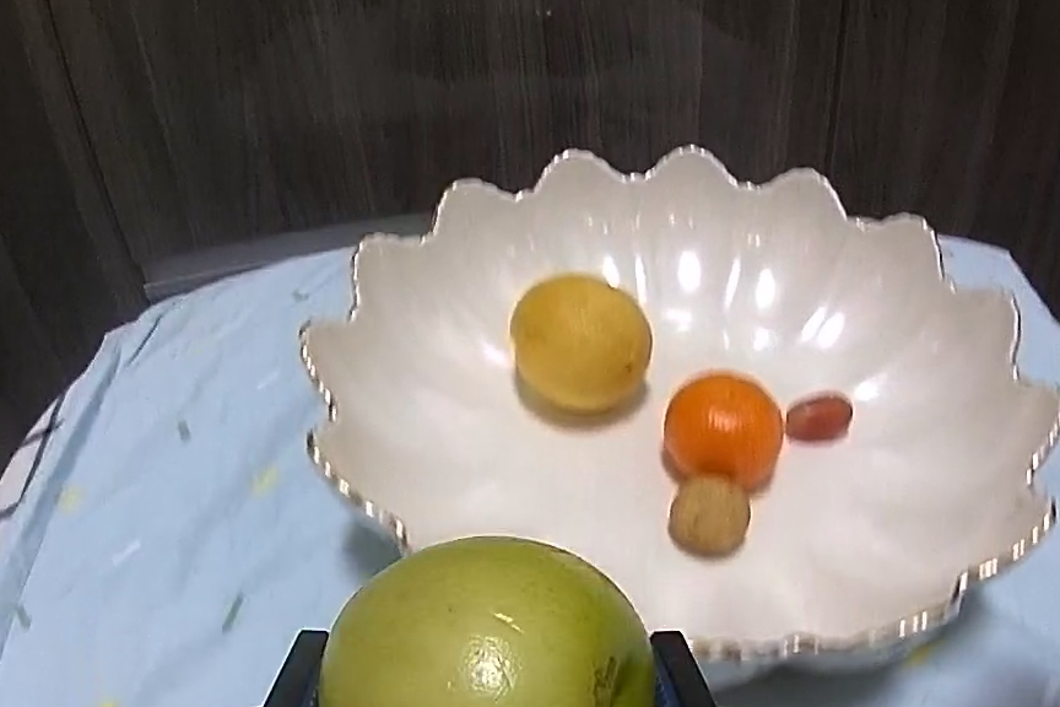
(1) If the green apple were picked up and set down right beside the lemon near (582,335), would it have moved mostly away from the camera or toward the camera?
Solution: Away from the camera.
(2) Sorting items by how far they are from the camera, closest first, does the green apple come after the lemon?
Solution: No.
